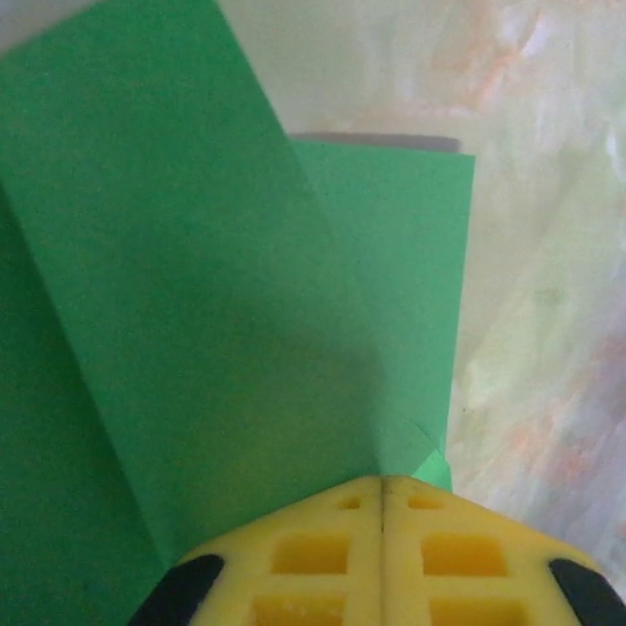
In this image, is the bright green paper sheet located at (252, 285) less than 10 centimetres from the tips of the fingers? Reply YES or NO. YES.
